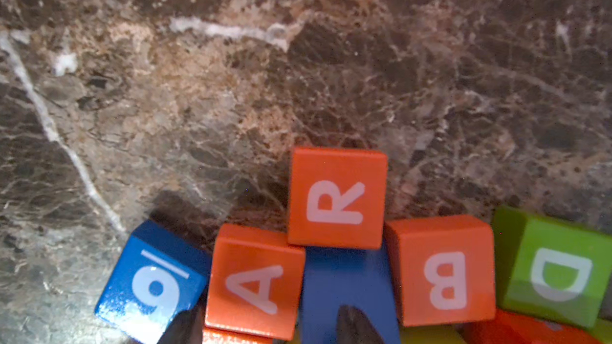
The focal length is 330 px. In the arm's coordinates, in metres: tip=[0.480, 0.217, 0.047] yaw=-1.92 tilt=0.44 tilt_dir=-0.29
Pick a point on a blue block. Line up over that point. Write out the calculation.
Blue block: pixel (156, 286)
Spot straight below the gripper: (266, 305)
Gap right in the image: about -0.036 m
Gap up in the image: about 0.005 m
Image right, in the arm's axes = (cos(yaw), sin(yaw)) = (cos(-1.92), sin(-1.92)) = (-0.342, -0.940)
Image up, in the arm's axes = (-sin(yaw), cos(yaw)) = (0.940, -0.342)
Move = gap right * image right + gap up * image up = -0.036 * (-0.342, -0.940) + 0.005 * (0.940, -0.342) = (0.017, 0.032) m
Target = tip + move = (0.480, 0.217) + (0.017, 0.032) = (0.497, 0.249) m
Distance to move = sqrt(0.017^2 + 0.032^2) = 0.036 m
Lined up already (within 0.02 m)? 0.036 >= 0.02, so no
